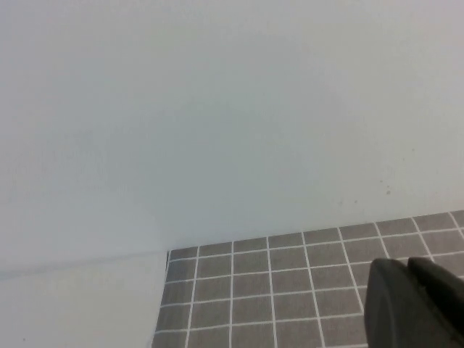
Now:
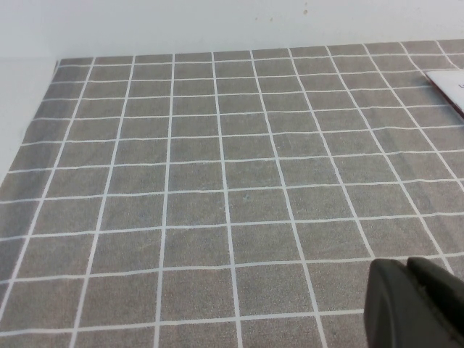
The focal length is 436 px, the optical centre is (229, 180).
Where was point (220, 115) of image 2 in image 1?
[319, 319]
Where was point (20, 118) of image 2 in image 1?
[144, 330]
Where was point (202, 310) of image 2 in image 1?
out of view
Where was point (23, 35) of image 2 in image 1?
[139, 236]
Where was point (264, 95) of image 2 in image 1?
[358, 289]
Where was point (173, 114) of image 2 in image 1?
[275, 320]
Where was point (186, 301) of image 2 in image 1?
out of view
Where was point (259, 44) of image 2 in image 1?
[346, 221]
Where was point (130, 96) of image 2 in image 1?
[233, 296]
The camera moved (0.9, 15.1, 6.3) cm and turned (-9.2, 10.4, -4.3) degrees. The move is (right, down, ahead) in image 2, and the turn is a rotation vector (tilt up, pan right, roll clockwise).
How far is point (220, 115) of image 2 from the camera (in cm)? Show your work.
Match in image 1: (319, 319)
Lens distortion: small
With the camera's turn undone = (319, 319) rotated by (9.2, -10.4, 4.3) degrees = (229, 246)
Parallax in y = 246 - 115 = 131 px
Pixels from centre = 246 - 180 = 66 px
Depth = (focal length * move down - pixels from centre * move ahead) / parallax = (436 * 15.1 - 66 * 6.3) / 131 = (6583.6 - 415.8) / 131 = 6167.8 / 131 = 47.1 cm
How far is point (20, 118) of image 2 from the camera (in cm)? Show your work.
Match in image 1: (144, 330)
Lens distortion: small
With the camera's turn undone = (144, 330) rotated by (9.2, -10.4, 4.3) degrees = (54, 251)
Parallax in y = 251 - 118 = 133 px
Pixels from centre = 251 - 180 = 71 px
Depth = (focal length * move down - pixels from centre * move ahead) / parallax = (436 * 15.1 - 71 * 6.3) / 133 = (6583.6 - 447.3) / 133 = 6136.3 / 133 = 46.1 cm
